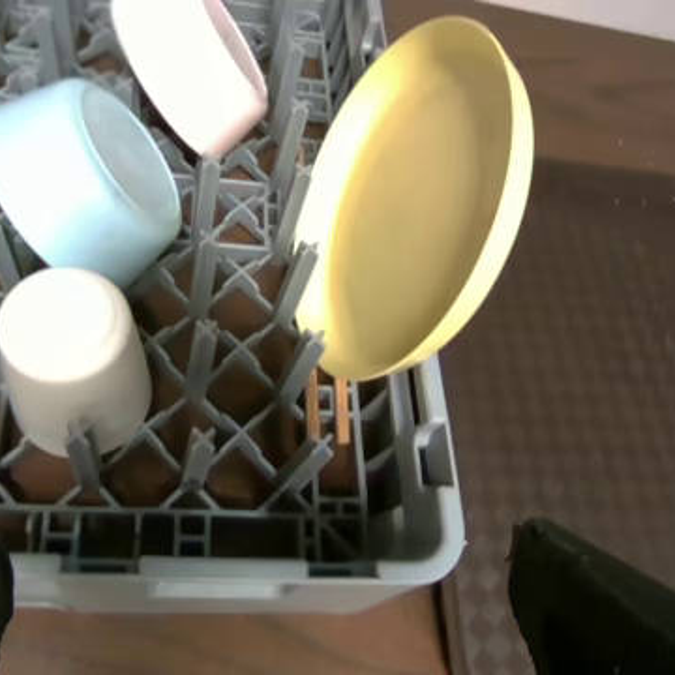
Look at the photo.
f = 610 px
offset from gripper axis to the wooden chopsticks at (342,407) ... Right by 2 inches, down by 5 inches
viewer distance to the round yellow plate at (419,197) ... 13 inches
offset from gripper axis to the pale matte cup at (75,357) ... Left by 3 inches, down by 2 inches
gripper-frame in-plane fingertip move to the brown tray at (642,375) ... Right by 11 inches, down by 6 inches
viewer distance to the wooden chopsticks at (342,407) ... 14 inches
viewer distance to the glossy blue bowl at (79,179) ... 12 inches
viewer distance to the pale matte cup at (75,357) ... 10 inches
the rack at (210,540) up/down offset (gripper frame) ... Down by 7 inches
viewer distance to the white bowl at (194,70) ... 14 inches
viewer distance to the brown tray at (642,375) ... 17 inches
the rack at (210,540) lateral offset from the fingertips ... Left by 1 inch
